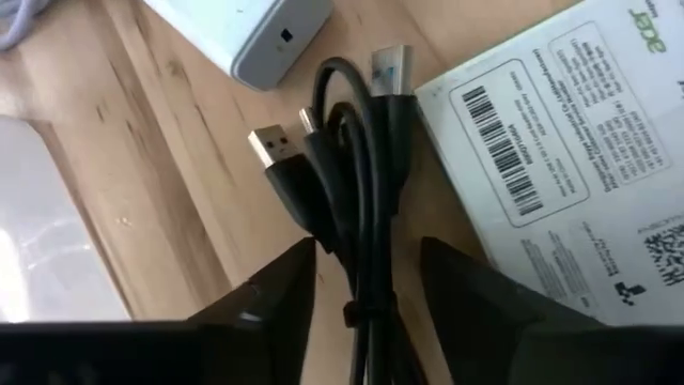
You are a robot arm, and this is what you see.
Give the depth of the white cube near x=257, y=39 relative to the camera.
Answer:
Close to 9.1 cm.
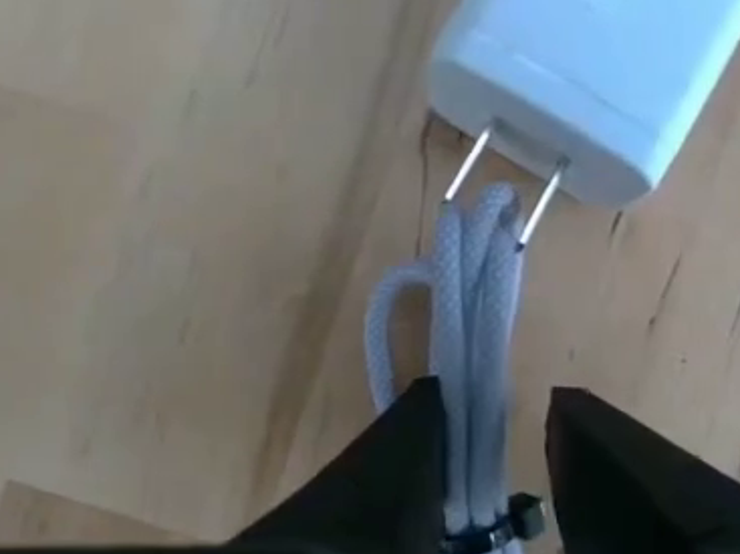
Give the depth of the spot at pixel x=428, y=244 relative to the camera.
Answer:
Close to 11.5 cm.
